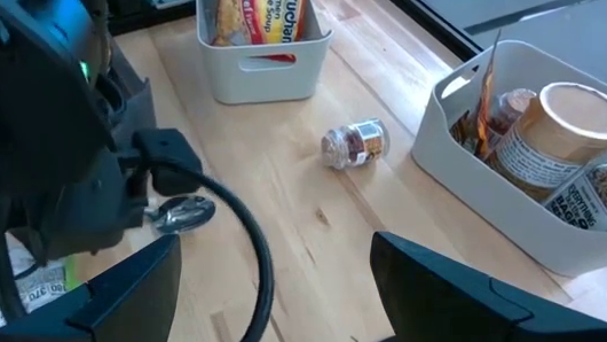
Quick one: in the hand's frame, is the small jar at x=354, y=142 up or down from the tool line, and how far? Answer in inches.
down by 1.0 inches

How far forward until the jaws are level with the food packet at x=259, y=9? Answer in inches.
around 15.1 inches

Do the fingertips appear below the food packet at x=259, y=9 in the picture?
yes

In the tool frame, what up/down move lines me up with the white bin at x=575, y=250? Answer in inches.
down by 3.4 inches

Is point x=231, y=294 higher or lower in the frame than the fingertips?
lower

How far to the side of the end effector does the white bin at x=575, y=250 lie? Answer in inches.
right by 9.4 inches

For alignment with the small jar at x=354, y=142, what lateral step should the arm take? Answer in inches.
right by 3.5 inches

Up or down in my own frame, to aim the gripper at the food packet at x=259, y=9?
up

